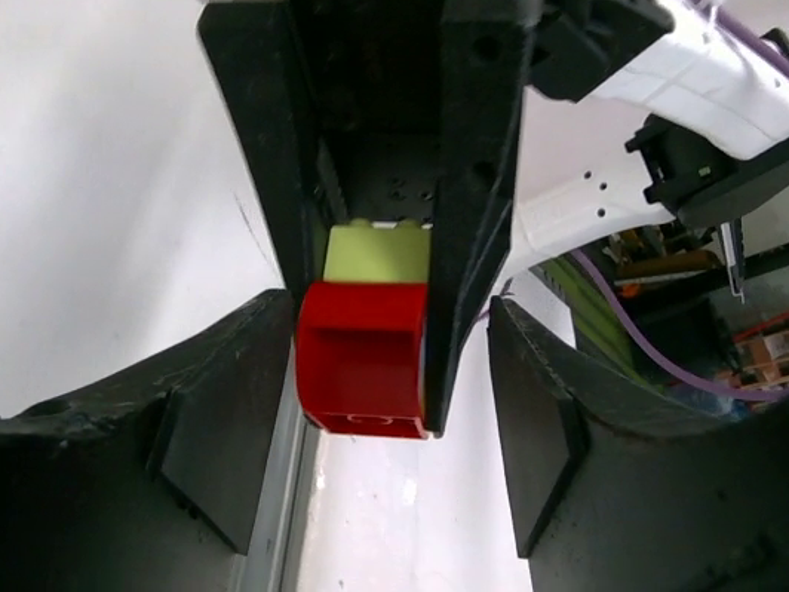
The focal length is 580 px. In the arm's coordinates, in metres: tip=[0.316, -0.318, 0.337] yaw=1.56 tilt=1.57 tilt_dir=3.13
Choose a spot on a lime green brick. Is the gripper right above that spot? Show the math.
Lime green brick: pixel (365, 254)
Spot straight below the gripper: (361, 318)
Error right in the image ~ 0.006 m
Error up in the image ~ 0.027 m
Image right, in the arm's axes = (cos(yaw), sin(yaw)) = (cos(1.56), sin(1.56)) = (0.011, 1.000)
Image up, in the arm's axes = (-sin(yaw), cos(yaw)) = (-1.000, 0.011)
Move = error right * image right + error up * image up = 0.006 * (0.011, 1.000) + 0.027 * (-1.000, 0.011) = (-0.027, 0.006) m
Target = tip + move = (0.316, -0.318) + (-0.027, 0.006) = (0.289, -0.312) m
Distance to move = sqrt((-0.027)**2 + 0.006**2) = 0.028 m
Lined up (within 0.02 m)? 0.028 >= 0.02, so no
